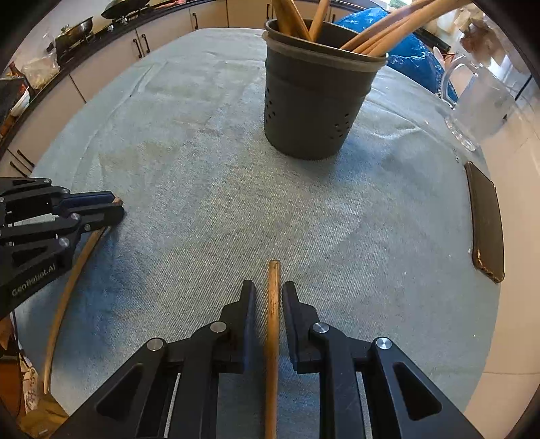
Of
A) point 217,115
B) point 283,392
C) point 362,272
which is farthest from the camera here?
point 217,115

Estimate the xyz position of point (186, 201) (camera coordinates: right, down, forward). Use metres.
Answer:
(-0.060, -0.024, 0.147)

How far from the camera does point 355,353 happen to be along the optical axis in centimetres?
6.8

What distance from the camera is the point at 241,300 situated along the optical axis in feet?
0.337

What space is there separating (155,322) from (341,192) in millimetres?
168

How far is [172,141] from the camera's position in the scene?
168 millimetres

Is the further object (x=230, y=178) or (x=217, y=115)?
(x=217, y=115)

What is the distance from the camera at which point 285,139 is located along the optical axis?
14.9 centimetres

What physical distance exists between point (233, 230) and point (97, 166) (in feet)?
0.573

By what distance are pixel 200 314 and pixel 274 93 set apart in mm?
154

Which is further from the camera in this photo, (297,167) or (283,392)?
(297,167)

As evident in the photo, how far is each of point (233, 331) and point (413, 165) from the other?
8.71 inches

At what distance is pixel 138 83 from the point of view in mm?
216

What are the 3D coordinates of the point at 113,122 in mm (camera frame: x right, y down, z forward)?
(-198, -144, 184)

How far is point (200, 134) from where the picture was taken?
17.0cm

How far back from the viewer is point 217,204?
0.482ft

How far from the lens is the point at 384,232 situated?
14.4cm

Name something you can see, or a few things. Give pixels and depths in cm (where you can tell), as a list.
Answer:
- pot [313, 111]: 11.5 cm
- jug [479, 104]
- sticks [272, 320]: 11.6 cm
